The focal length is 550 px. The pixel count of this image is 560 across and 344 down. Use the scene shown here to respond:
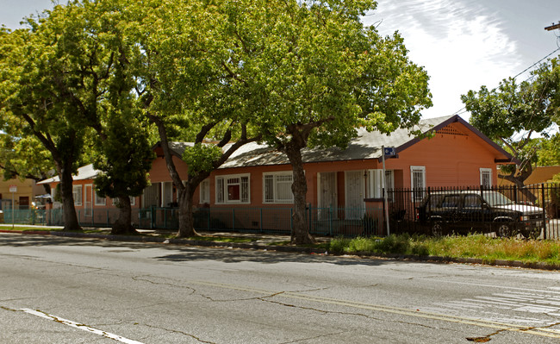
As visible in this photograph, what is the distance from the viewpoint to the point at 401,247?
54.8ft

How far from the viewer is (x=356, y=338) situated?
6.35 metres

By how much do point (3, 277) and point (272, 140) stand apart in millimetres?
10122

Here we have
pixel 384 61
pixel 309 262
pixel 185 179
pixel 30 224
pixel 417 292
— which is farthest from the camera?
pixel 30 224

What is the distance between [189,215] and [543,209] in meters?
14.3

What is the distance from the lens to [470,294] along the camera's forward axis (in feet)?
30.6

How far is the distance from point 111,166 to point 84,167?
55.3ft

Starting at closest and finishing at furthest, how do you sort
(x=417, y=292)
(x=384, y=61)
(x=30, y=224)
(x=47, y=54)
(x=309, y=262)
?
1. (x=417, y=292)
2. (x=309, y=262)
3. (x=384, y=61)
4. (x=47, y=54)
5. (x=30, y=224)

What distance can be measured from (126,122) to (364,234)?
38.4 ft

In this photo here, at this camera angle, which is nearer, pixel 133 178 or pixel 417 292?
pixel 417 292

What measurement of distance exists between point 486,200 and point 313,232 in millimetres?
7314

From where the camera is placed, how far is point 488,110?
3456 cm

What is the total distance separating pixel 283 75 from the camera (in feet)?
55.9

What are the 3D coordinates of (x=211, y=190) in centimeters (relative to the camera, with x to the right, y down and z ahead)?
(-380, 105, 3050)

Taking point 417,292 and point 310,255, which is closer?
point 417,292

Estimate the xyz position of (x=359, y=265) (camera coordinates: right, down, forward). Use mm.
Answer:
(2046, 2411, 14133)

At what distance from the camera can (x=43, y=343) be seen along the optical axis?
625 cm

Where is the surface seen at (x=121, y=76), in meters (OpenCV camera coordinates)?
(-7.13, -4.29, 24.69)

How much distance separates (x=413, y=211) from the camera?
23.2 m

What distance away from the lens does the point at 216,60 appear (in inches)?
733

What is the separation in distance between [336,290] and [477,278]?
3.60m

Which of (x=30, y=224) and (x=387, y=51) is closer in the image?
(x=387, y=51)

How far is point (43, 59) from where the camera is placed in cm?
2453
